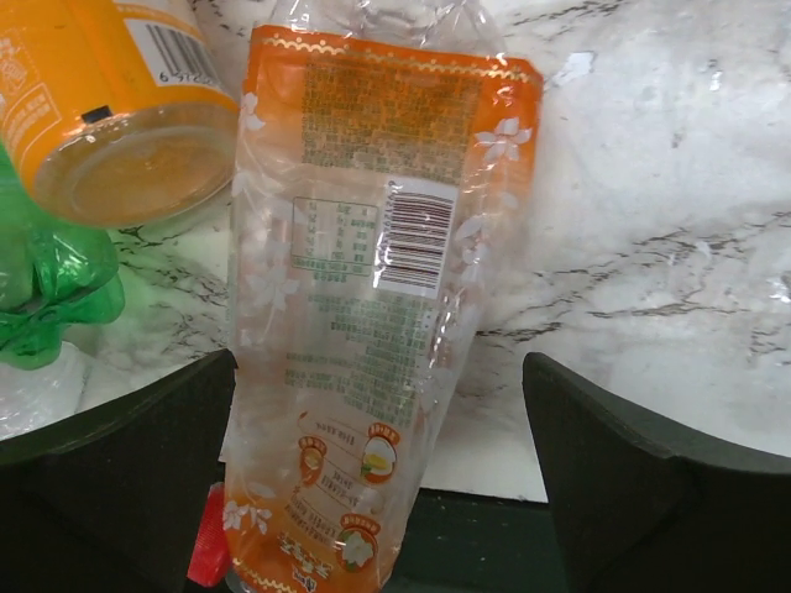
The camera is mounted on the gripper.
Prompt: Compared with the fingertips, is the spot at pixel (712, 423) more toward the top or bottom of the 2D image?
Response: bottom

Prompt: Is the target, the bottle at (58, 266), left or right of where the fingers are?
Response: left

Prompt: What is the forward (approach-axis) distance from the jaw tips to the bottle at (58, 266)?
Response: 26 mm

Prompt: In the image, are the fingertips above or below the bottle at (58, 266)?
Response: below

